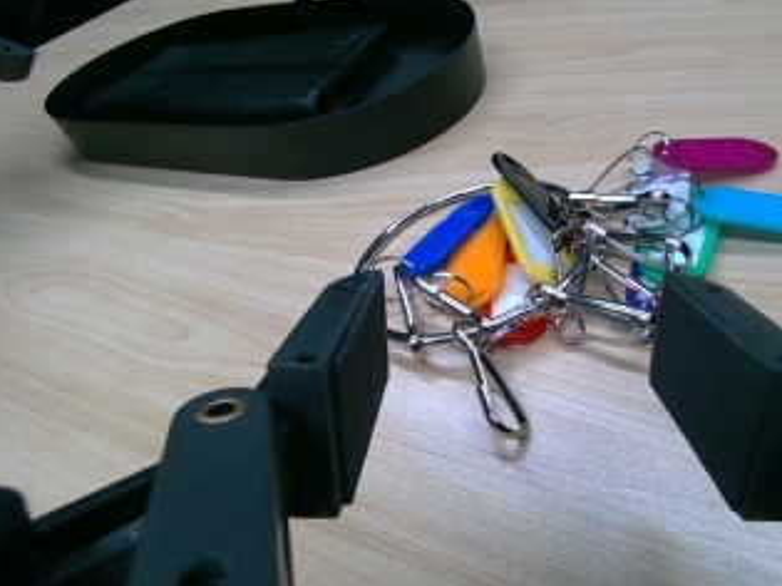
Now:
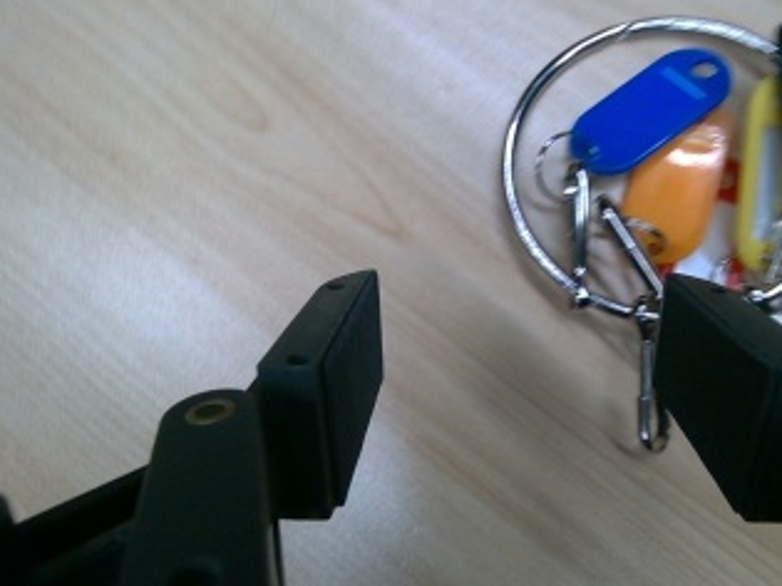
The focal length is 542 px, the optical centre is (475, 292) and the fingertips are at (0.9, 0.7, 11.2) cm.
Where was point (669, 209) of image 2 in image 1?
[470, 272]
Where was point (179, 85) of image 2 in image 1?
[131, 333]
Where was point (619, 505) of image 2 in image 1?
[507, 507]
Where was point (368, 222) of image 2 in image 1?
[258, 364]
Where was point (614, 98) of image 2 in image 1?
[424, 238]
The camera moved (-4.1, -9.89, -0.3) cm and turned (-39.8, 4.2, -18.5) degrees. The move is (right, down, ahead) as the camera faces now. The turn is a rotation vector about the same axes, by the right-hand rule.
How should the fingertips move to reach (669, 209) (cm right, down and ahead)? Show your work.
Match in image 1: (470, 272)
Lens distortion: small
Without the rotation = (470, 272) rotated by (39.8, -4.2, 18.5) degrees = (507, -195)
Parallax in y = -195 − 209 = -404 px
Pixels from centre = -195 − 292 = -487 px
Depth = (focal length × move down − pixels from centre × move ahead) / parallax = (542 × (-9.89) − (-487) × (-0.3)) / (-404) = (-5360.38 − 146.1) / (-404) = -5506.48 / (-404) = 13.6 cm
Right of the camera = (x − centre x) × depth / focal length = (669 − 475) × 13.6 / 542 = 4.9 cm
Down from the camera = (y − centre y) × depth / focal length = (209 − 292) × 13.6 / 542 = -2.1 cm
Offset = (right, down, depth) − fingertips = (4.9, -2.1, 13.6) − (0.9, 0.7, 11.2) = (4.0, -2.8, 2.4) cm
Would the fingertips close on that exact spot? no
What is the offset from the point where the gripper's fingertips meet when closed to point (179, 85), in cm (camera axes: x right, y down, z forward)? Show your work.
Match in image 1: (131, 333)
Lens distortion: small
Without the rotation = (131, 333) rotated by (39.8, -4.2, 18.5) degrees = (25, -288)
Parallax in y = -288 − 85 = -373 px
Pixels from centre = -288 − 292 = -580 px
Depth = (focal length × move down − pixels from centre × move ahead) / parallax = (542 × (-9.89) − (-580) × (-0.3)) / (-373) = (-5360.38 − 174) / (-373) = -5534.38 / (-373) = 14.8 cm
Right of the camera = (x − centre x) × depth / focal length = (179 − 475) × 14.8 / 542 = -8.1 cm
Down from the camera = (y − centre y) × depth / focal length = (85 − 292) × 14.8 / 542 = -5.7 cm
Offset = (right, down, depth) − fingertips = (-8.1, -5.7, 14.8) − (0.9, 0.7, 11.2) = (-9.0, -6.4, 3.6) cm
Would the fingertips close on that exact spot? no
